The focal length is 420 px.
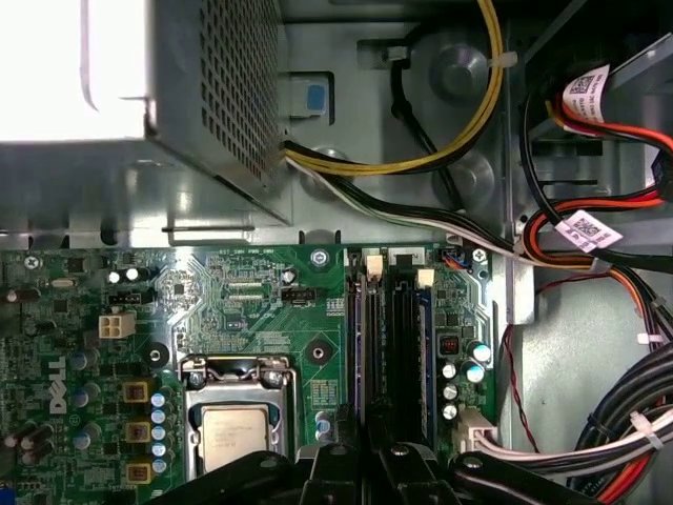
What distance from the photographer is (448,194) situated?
199mm

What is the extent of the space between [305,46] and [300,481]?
0.186 m

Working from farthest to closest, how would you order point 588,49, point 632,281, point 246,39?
point 632,281
point 588,49
point 246,39

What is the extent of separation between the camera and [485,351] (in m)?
0.183

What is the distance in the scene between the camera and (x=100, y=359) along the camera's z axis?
0.190 meters

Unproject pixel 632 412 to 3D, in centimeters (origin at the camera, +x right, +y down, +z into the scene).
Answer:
(10.1, 5.2, 13.9)

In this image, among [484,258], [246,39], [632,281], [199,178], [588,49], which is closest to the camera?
[199,178]

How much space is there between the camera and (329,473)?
0.093 m

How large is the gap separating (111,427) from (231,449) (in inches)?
2.27

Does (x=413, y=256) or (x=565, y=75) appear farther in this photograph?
(x=413, y=256)

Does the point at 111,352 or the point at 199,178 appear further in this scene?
the point at 111,352

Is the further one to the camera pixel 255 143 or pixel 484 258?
pixel 484 258

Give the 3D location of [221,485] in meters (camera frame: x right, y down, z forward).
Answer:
(-0.024, 0.049, 0.089)

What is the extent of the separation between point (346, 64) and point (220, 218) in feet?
0.335

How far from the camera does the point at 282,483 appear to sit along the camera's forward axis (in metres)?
0.097

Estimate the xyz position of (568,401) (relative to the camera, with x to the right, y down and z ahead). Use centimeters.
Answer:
(11.6, 7.1, 20.5)

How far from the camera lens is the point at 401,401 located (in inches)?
6.90

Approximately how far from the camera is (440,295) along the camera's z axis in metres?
0.189

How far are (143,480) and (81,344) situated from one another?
0.067 m

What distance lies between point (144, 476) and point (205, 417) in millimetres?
39

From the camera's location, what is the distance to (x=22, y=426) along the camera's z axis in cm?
18.8

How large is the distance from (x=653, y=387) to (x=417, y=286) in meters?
0.087

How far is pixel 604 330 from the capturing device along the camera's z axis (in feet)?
0.673
